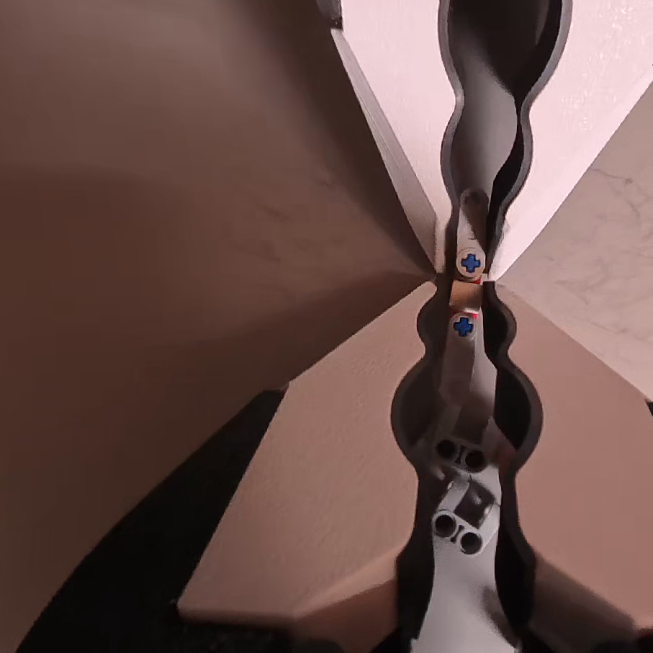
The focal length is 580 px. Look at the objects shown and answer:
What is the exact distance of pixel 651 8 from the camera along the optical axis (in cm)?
9.5

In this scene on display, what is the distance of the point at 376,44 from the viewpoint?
11.2cm

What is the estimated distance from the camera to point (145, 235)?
174mm

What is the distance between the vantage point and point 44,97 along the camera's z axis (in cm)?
18.3

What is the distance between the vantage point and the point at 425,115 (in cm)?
11.8

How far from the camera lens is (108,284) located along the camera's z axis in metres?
0.174
